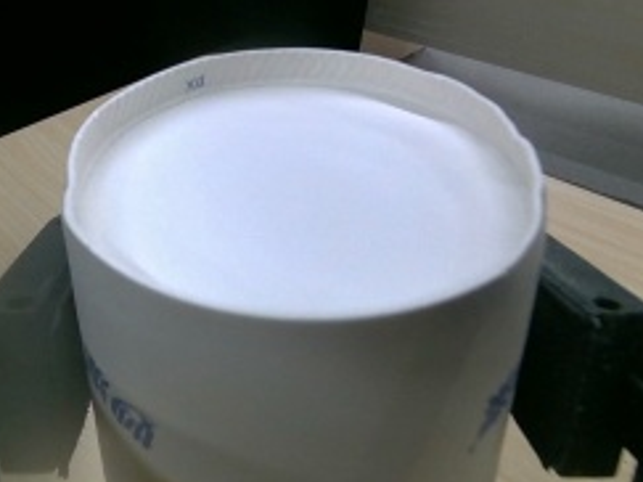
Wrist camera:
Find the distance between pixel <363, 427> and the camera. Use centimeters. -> 6.3 cm
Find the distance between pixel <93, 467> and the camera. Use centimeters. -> 24.9 cm
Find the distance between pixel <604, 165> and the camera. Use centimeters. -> 163.0 cm
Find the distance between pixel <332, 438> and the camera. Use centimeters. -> 6.3 cm
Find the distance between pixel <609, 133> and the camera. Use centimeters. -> 157.6 cm
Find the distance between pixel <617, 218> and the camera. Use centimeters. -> 40.6 cm
